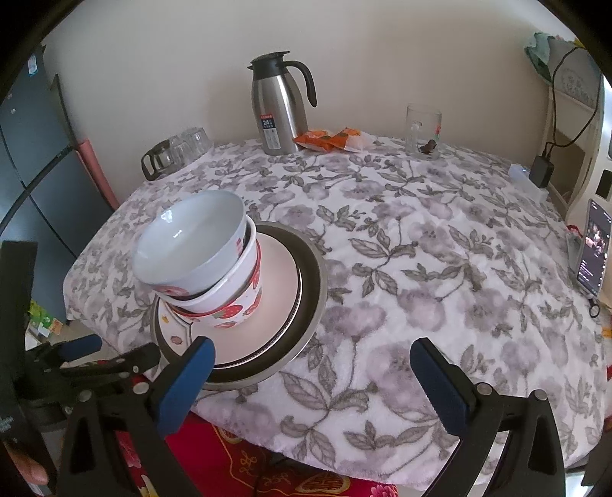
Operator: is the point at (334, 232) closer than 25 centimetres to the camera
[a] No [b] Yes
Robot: [a] No
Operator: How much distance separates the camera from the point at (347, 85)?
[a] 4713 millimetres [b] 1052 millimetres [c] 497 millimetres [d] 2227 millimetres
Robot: [c] 497 millimetres
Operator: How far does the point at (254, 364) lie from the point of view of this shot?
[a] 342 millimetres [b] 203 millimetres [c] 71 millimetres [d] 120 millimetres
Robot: [b] 203 millimetres
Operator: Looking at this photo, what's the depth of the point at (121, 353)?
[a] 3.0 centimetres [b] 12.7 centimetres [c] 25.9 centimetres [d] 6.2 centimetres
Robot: [c] 25.9 centimetres
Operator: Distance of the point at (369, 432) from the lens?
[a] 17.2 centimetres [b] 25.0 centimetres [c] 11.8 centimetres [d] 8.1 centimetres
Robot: [a] 17.2 centimetres
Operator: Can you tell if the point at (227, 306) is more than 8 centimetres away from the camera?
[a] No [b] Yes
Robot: [b] Yes
